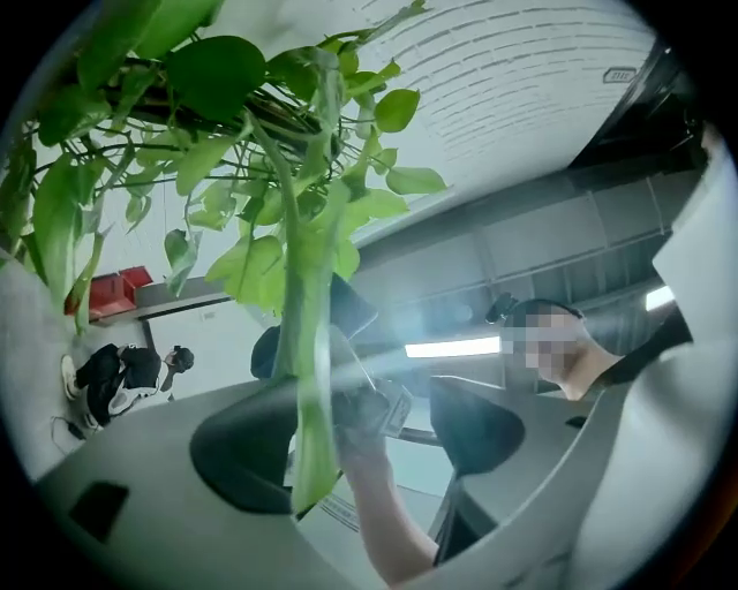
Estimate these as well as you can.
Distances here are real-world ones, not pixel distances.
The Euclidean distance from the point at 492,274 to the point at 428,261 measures 79.1 centimeters.
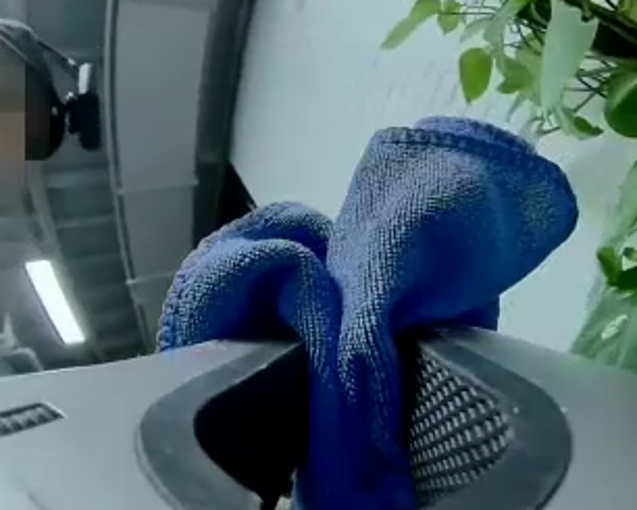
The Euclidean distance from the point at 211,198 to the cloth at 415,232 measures 333.5 centimeters.
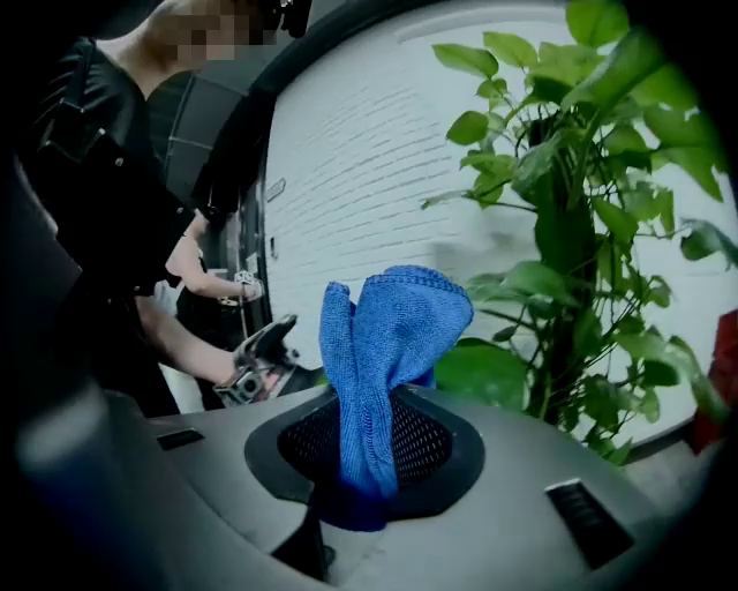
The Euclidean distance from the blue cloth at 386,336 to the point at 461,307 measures 4.9 centimeters.
